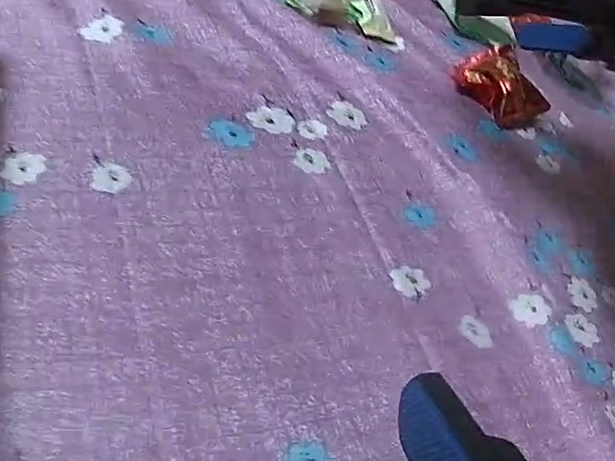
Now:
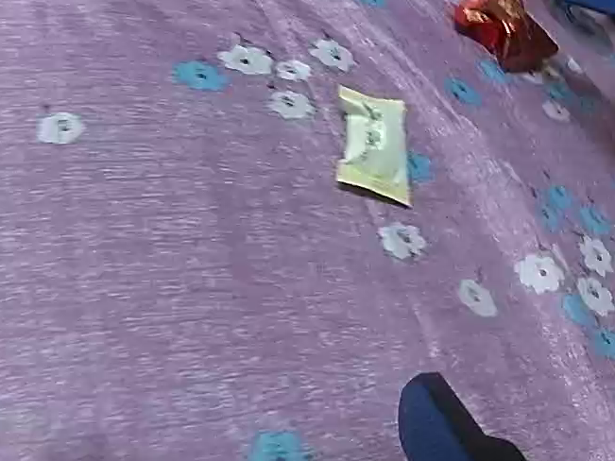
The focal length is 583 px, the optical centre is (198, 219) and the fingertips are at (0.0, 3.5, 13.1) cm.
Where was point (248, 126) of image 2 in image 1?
[275, 180]
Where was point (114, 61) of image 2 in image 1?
[155, 119]
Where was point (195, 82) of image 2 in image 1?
[227, 139]
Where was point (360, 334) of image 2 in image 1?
[375, 362]
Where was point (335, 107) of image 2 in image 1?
[350, 163]
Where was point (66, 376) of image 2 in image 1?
[126, 394]
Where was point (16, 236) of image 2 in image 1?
[77, 273]
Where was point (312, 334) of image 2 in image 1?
[334, 361]
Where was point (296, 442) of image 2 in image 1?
[323, 451]
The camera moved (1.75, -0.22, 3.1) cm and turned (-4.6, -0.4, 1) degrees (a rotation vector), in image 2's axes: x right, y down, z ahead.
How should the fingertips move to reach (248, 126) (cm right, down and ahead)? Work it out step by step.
Match in image 1: (275, 180)
Lens distortion: small
Without the rotation = (275, 180) rotated by (4.6, 0.4, -1) degrees = (279, 131)
Disparity in x = 279 − 248 = 31 px
Pixels from centre = 279 − 198 = 81 px
Depth = (focal length × move right − pixels from centre × move ahead) ÷ disparity = (583 × 1.75 − 81 × 3.1) ÷ 31 = (1020.25 − 251.1) ÷ 31 = 769.15 ÷ 31 = 24.8 cm
Right of the camera = (x − centre x) × depth ÷ focal length = (248 − 198) × 24.8 ÷ 583 = 2.1 cm
Down from the camera = (y − centre y) × depth ÷ focal length = (126 − 219) × 24.8 ÷ 583 = -4.0 cm
From the fingertips = (right, down, depth) − fingertips = (2.1, -4.0, 24.8) − (0.0, 3.5, 13.1) = (2.1, -7.5, 11.7) cm
Between the fingers? no
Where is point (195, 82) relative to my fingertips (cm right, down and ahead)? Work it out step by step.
Match in image 1: (227, 139)
Lens distortion: small
Without the rotation = (227, 139) rotated by (4.6, 0.4, -1) degrees = (230, 90)
Disparity in x = 230 − 195 = 35 px
Pixels from centre = 230 − 198 = 32 px
Depth = (focal length × move right − pixels from centre × move ahead) ÷ disparity = (583 × 1.75 − 32 × 3.1) ÷ 35 = (1020.25 − 99.2) ÷ 35 = 921.05 ÷ 35 = 26.3 cm
Right of the camera = (x − centre x) × depth ÷ focal length = (195 − 198) × 26.3 ÷ 583 = -0.1 cm
Down from the camera = (y − centre y) × depth ÷ focal length = (82 − 219) × 26.3 ÷ 583 = -6.2 cm
From the fingertips = (right, down, depth) − fingertips = (-0.1, -6.2, 26.3) − (0.0, 3.5, 13.1) = (-0.1, -9.7, 13.2) cm
Between the fingers? no
